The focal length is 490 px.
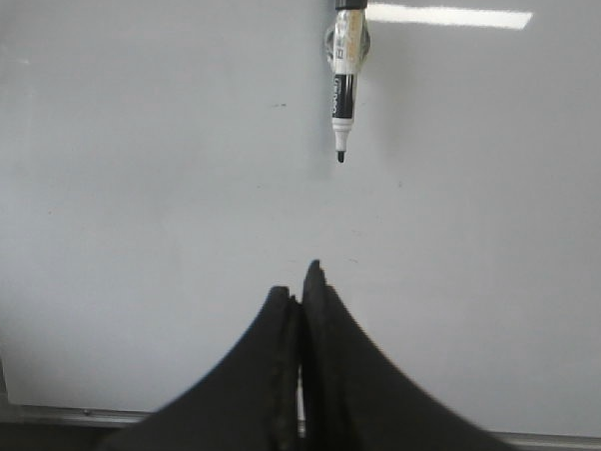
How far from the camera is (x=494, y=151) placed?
1.138 feet

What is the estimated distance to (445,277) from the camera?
0.384 m

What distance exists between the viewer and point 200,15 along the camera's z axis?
0.320m

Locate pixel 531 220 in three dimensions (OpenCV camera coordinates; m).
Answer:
(0.172, -0.004, 0.365)

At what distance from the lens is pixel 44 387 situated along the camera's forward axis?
0.432 m

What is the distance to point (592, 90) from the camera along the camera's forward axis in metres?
0.330

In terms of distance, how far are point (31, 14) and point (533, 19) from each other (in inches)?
12.96

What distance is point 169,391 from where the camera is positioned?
43.0cm

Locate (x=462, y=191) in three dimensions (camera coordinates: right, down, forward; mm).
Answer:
(119, -25, 358)

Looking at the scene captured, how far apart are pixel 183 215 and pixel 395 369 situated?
30.8 centimetres

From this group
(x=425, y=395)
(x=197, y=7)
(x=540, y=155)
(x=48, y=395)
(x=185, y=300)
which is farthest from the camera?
(x=48, y=395)

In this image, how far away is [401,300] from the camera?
392 mm

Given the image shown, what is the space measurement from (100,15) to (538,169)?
0.319 metres

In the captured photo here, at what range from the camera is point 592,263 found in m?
0.375

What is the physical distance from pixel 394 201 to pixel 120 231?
0.687 ft

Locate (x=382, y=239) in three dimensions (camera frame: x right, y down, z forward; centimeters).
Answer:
(6.3, 1.1, 37.4)

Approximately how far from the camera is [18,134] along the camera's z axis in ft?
1.154

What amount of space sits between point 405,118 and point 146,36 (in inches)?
7.26

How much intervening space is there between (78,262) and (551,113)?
36.6 centimetres

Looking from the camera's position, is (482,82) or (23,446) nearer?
(482,82)

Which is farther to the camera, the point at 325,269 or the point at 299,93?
the point at 325,269

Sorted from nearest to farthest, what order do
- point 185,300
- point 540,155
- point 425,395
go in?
point 425,395 < point 540,155 < point 185,300
